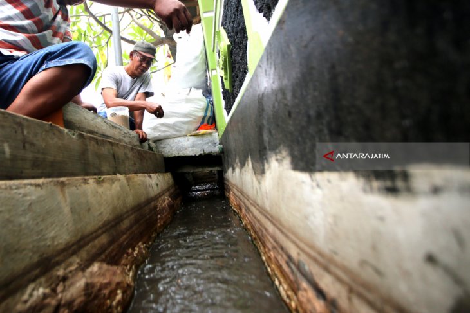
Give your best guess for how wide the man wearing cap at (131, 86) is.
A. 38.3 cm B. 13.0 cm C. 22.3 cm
A. 38.3 cm
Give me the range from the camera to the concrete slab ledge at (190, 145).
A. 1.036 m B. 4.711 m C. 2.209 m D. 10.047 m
C. 2.209 m
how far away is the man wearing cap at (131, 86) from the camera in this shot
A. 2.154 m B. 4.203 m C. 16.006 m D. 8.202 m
A. 2.154 m
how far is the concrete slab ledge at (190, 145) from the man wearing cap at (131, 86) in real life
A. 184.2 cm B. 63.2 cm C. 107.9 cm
B. 63.2 cm
